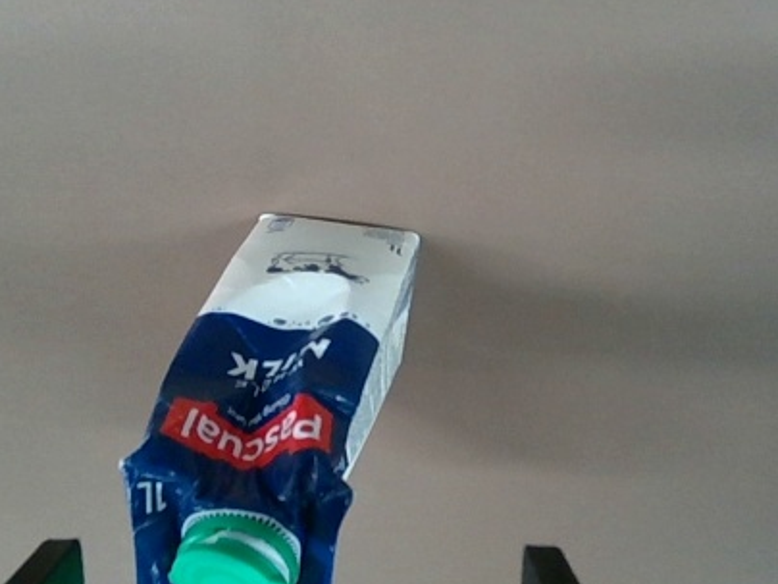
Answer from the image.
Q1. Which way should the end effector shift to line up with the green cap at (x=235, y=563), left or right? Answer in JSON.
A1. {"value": "left"}

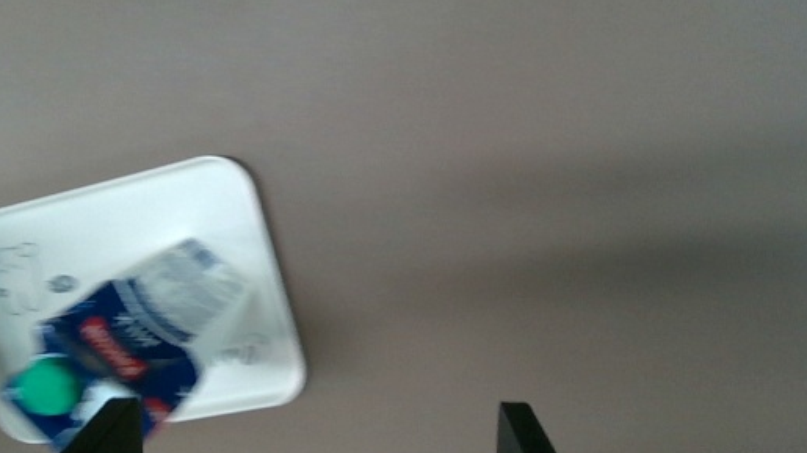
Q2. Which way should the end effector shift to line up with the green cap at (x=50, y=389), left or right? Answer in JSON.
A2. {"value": "left"}

